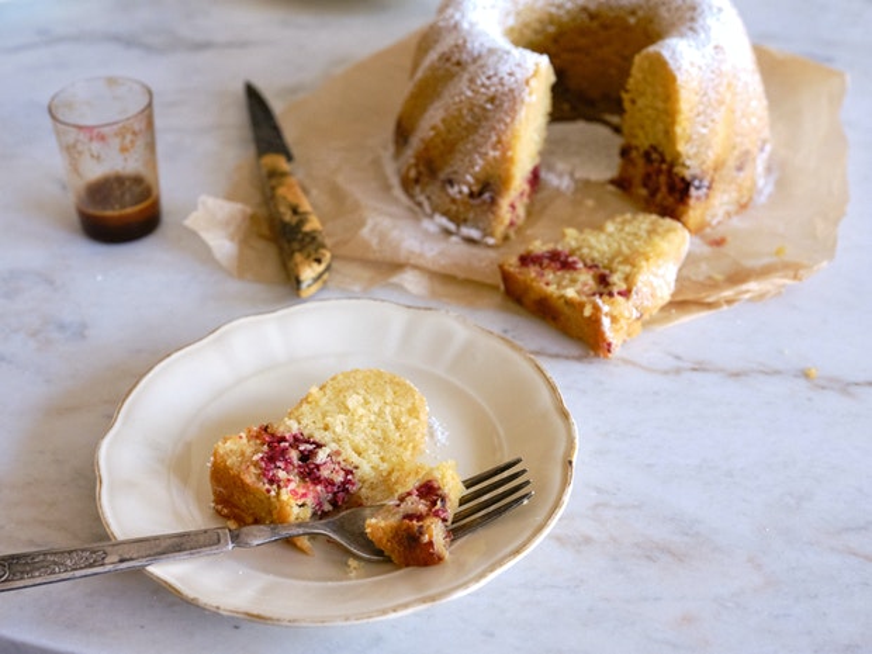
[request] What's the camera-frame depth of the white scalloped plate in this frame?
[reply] About 74.1 centimetres.
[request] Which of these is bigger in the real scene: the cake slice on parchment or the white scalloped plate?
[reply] In real life, the white scalloped plate.
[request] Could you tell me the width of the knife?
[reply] Probably around 1.9 centimetres.
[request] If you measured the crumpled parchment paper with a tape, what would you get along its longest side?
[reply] It's about 35.9 centimetres long.
